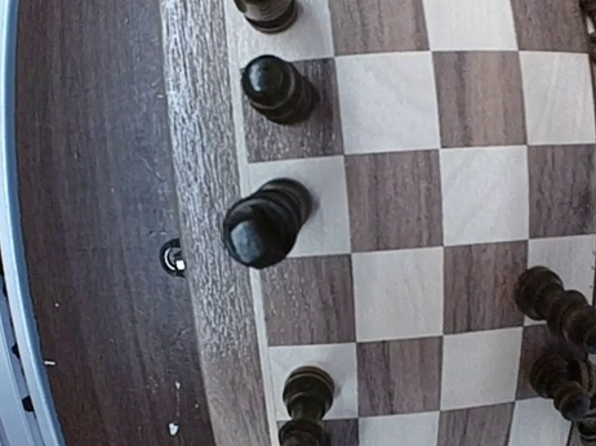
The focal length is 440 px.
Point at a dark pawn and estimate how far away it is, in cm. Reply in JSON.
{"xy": [263, 224], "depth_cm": 8.5}
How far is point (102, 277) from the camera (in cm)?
17.5
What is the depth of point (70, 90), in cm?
16.1
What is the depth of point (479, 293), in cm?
13.3
